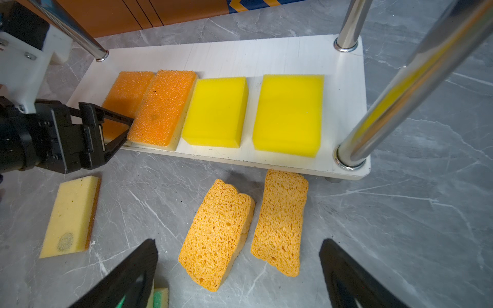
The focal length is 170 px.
(1) I'm aiming for the orange-topped sponge seen at (156, 127): left or right from here?
Solution: left
(2) What would it take, sideways and vertically, for the arm to point at the chrome post seen at (435, 63)? I need it in centimetres. Number only. Count left and down as positive.
Solution: [-8, -8]
(3) Alignment to the yellow sponge seen at (288, 120), two components please: lateral and vertical. I need it in centimetres. Number only. Use signs: + is left and down.
Solution: [-5, -3]
(4) What's the approach-axis offset to the chrome post seen at (435, 63) from the fingertips? I need it in centimetres. Number only.
Solution: 2
